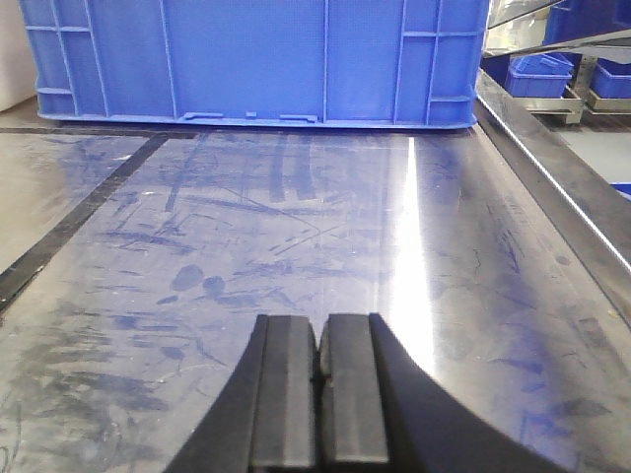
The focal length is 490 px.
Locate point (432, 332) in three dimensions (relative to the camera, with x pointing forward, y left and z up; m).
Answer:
(0.219, -0.051, -0.050)

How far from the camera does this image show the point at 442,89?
433 millimetres

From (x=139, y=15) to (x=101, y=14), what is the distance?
3.3 centimetres

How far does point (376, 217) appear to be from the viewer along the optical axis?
31.5 cm

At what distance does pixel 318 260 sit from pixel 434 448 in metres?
0.205

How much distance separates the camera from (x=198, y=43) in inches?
16.51

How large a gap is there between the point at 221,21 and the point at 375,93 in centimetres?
14.4

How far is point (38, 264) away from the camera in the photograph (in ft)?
0.859

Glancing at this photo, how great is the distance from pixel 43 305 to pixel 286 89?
0.909 ft

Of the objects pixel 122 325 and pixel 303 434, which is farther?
pixel 122 325

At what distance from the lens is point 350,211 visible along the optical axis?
32.1 cm

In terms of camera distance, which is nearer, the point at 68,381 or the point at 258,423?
the point at 258,423

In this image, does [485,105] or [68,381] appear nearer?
[68,381]

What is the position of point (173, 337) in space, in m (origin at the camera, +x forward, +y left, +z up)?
(0.215, 0.064, -0.051)

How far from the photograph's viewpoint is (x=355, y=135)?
453 mm

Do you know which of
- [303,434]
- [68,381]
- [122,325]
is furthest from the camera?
[122,325]

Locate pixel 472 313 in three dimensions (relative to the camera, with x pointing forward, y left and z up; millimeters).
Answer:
(231, -73, -44)

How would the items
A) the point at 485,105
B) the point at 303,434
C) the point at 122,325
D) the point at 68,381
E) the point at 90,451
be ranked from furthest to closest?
1. the point at 485,105
2. the point at 122,325
3. the point at 68,381
4. the point at 90,451
5. the point at 303,434

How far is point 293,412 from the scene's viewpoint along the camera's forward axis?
8.1cm

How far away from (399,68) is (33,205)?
30.1 centimetres

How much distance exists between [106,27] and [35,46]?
7.6 centimetres

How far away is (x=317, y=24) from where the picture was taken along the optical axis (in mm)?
406

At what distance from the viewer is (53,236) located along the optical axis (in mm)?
288
